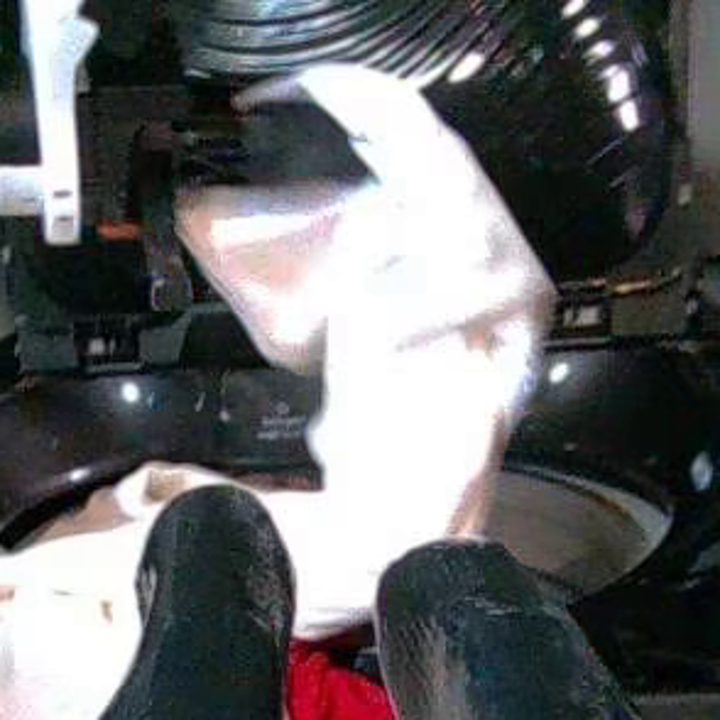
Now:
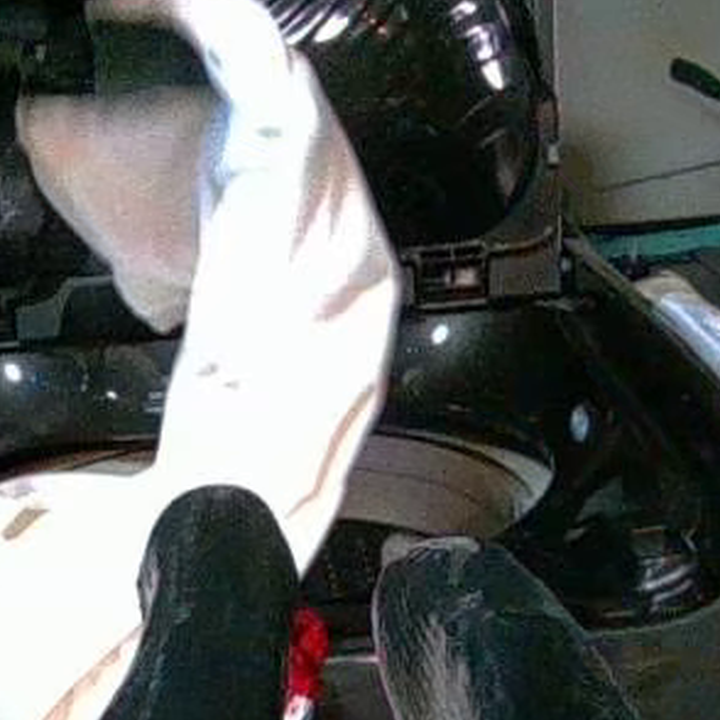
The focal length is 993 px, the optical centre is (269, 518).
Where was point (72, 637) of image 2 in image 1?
hidden
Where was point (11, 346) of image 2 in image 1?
[132, 368]
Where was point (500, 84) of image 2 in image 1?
[633, 124]
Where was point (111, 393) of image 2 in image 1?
[224, 415]
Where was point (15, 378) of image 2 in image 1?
[134, 398]
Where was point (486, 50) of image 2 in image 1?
[620, 90]
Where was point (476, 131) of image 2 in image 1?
[606, 170]
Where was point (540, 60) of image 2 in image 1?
[674, 97]
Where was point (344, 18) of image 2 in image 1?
[478, 58]
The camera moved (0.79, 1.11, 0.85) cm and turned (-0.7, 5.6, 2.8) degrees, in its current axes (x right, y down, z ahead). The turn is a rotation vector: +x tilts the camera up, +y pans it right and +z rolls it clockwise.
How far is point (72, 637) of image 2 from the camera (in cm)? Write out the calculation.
Match in image 1: hidden, so can't triangulate
Depth by eye ~ 30.7 cm
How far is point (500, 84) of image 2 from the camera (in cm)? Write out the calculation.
Match in image 1: (633, 124)
Lens distortion: small
Without the rotation = (633, 124) rotated by (0.7, -5.6, -2.8) degrees = (509, 107)
Disparity in y = 107 - 84 = 23 px
Pixels from centre = 107 - 518 = -411 px
Depth = (focal length * move down - pixels from centre * move ahead) / disparity = (993 * 1.11 - (-411) * 0.85) / 23 = (1102.23 - (-349.35)) / 23 = 1451.58 / 23 = 63.1 cm
